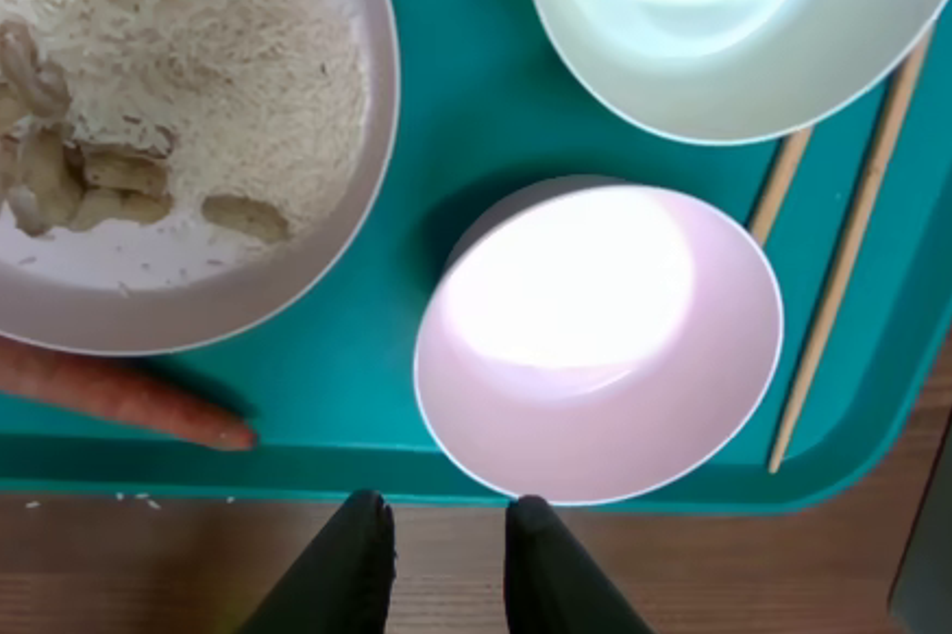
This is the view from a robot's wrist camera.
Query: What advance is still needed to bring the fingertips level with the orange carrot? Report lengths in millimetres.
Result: 131
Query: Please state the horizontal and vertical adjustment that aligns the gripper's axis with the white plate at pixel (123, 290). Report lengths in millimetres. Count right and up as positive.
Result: -115, -42
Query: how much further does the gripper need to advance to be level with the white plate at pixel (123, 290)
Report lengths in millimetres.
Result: 149
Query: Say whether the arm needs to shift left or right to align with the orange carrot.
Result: left
